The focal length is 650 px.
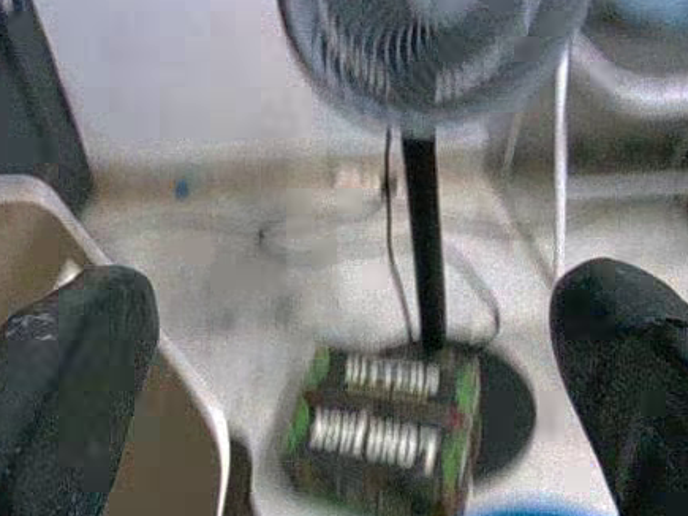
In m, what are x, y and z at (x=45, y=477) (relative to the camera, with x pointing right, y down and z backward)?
(-0.030, 0.022, -0.063)

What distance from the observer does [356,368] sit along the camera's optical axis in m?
0.87

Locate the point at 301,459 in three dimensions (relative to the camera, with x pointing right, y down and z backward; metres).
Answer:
(-0.055, 0.254, -0.803)

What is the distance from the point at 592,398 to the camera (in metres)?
0.09

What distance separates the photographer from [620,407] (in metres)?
0.08

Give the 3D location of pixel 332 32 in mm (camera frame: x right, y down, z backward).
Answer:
(-10, -184, -526)

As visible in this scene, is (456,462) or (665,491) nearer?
(665,491)

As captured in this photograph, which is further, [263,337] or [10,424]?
[263,337]

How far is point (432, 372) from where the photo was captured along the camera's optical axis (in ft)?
2.79

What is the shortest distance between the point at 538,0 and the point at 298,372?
685 mm

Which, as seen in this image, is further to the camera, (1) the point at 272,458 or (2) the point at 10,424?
(1) the point at 272,458

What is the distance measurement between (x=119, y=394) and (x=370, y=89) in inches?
19.44

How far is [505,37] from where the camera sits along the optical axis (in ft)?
1.79

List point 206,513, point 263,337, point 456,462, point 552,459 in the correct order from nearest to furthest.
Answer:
point 206,513 < point 456,462 < point 552,459 < point 263,337

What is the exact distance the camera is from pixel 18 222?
25.0 centimetres

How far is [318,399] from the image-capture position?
85.1 cm

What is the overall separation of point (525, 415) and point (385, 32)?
0.63m

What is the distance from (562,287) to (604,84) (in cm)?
97.9

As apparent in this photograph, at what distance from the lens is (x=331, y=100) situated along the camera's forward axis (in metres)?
0.55

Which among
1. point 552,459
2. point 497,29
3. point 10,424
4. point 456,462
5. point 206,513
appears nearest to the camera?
point 10,424

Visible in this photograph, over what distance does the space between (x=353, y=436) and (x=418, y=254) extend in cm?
24.3

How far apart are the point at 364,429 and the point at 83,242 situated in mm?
592

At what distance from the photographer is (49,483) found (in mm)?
64
